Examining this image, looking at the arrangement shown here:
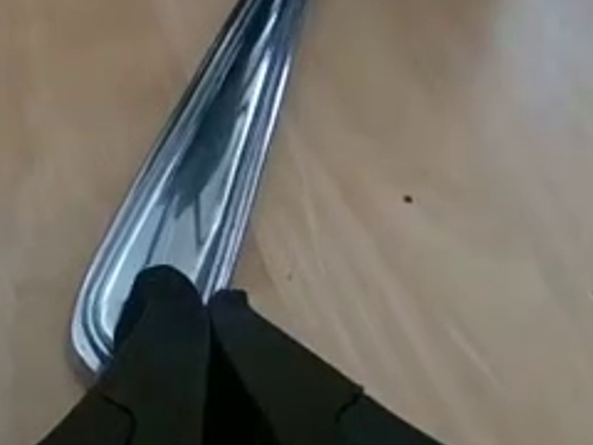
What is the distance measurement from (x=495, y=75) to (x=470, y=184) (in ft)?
0.070

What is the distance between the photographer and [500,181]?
0.131 m

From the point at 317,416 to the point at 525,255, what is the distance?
6.4cm

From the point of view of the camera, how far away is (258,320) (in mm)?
93

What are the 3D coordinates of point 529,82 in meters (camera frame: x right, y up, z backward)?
(0.037, 0.023, -0.140)

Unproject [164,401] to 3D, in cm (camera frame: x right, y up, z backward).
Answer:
(-1.2, -1.6, -7.1)

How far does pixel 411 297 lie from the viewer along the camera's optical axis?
118mm

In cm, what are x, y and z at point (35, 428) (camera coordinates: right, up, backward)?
(-3.3, -2.7, -9.9)

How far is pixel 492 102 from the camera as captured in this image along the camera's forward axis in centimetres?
13.7

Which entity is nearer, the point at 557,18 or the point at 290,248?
the point at 290,248

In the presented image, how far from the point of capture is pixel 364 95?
0.132 metres

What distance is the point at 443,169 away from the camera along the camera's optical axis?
5.09 inches

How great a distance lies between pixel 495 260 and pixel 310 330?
30 millimetres

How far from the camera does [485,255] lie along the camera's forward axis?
125mm

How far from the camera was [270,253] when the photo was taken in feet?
0.382

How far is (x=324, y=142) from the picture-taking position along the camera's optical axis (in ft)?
0.417

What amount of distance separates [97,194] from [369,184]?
41 mm

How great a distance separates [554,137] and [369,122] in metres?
0.030
